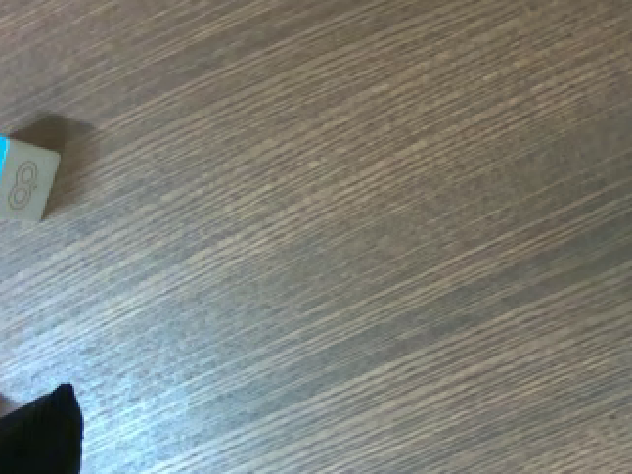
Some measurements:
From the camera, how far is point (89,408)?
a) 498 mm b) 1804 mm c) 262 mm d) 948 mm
c
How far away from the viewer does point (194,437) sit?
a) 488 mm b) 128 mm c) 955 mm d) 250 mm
d
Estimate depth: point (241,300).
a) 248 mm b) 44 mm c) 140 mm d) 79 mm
a
